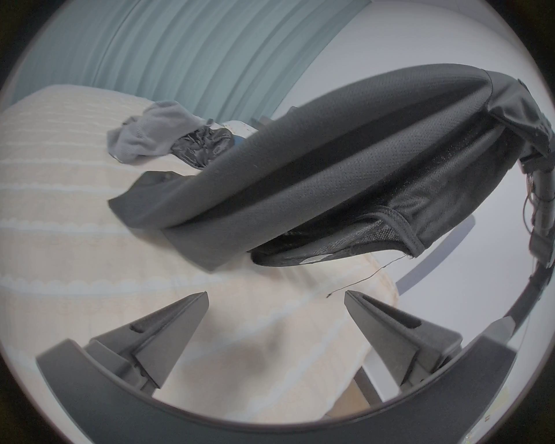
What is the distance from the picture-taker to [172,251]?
163 mm

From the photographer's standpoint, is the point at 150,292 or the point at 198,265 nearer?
the point at 150,292

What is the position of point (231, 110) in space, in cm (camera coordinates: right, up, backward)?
(-44.5, 109.1, -121.8)

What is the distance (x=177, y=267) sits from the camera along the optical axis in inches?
6.05

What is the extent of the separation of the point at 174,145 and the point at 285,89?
153.1 centimetres

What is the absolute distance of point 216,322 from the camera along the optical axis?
13.4cm

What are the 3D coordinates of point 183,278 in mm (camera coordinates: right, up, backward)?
(-108, -65, -149)

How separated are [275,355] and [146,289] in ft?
0.519

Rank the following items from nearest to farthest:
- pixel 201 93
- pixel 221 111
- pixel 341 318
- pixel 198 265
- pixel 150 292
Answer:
1. pixel 150 292
2. pixel 198 265
3. pixel 341 318
4. pixel 201 93
5. pixel 221 111

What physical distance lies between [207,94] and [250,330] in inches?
62.23

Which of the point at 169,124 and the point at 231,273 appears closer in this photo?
the point at 231,273

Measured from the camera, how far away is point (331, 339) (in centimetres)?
19.1

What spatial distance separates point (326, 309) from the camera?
0.239 metres

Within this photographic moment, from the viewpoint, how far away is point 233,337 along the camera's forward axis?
13.2 centimetres

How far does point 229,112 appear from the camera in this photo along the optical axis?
1221 mm

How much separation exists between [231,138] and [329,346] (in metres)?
0.532

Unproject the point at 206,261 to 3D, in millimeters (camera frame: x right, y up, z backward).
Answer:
(-80, -45, -158)

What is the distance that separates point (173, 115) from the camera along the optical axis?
0.842 ft

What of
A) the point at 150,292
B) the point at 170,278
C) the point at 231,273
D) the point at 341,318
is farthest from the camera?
the point at 341,318

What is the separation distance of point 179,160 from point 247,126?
829 millimetres

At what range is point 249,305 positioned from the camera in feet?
0.562

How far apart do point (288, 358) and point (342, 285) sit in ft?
0.774

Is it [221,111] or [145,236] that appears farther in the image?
[221,111]
